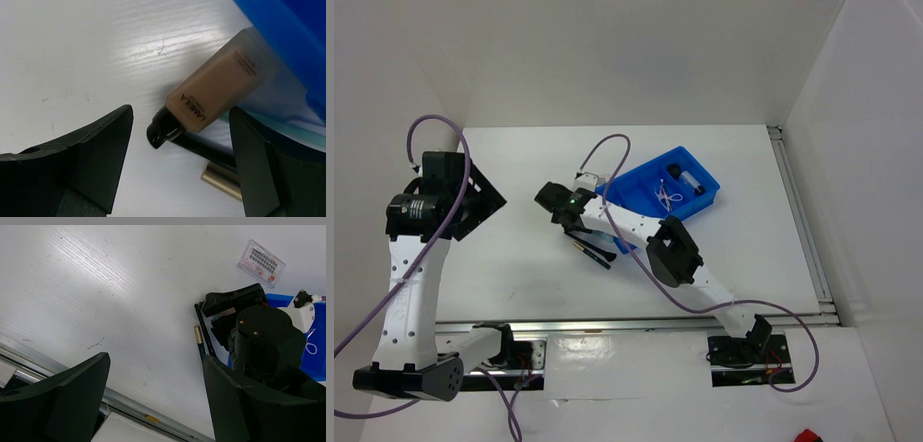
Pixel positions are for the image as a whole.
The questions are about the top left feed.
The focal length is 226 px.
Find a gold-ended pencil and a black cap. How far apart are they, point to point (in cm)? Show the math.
Gold-ended pencil: at (221, 180), depth ≈ 17.1 cm
Black cap: at (164, 126), depth ≈ 15.6 cm
Difference in the image plane ≈ 6.1 cm
Depth difference = 17.1 − 15.6 = 1.5 cm
Distance = √(difference in the image plane² + depth difference²) = √(6.1² + 1.5²) = 6.3 cm
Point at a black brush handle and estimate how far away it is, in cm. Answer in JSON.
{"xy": [207, 150], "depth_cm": 17.3}
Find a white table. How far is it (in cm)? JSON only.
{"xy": [86, 33], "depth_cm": 17.9}
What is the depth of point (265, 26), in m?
0.073
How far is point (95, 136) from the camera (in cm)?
9.4
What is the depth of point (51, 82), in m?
0.197
